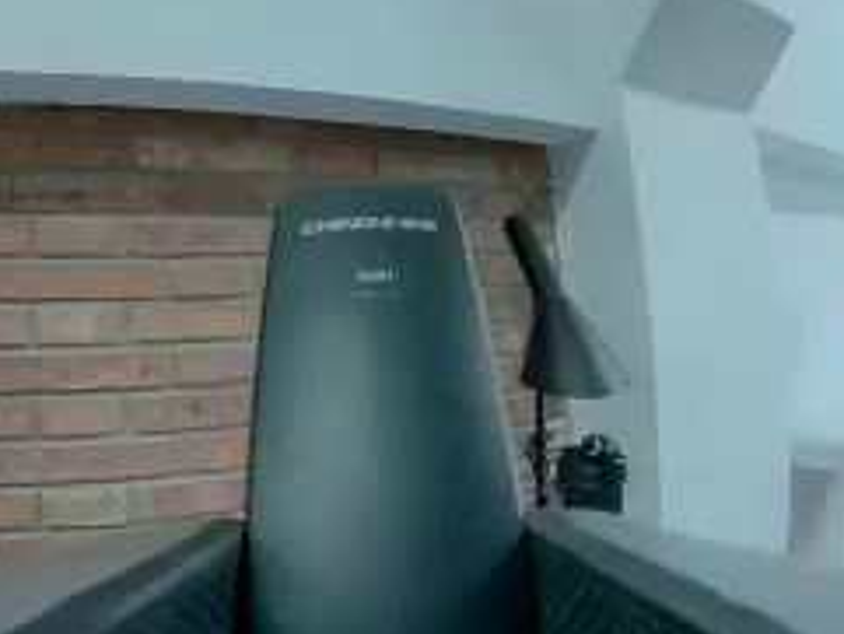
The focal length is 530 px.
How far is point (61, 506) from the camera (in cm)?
58.0
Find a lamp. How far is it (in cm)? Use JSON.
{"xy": [569, 362], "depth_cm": 62.9}
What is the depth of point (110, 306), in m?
0.640
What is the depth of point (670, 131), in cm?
85.5
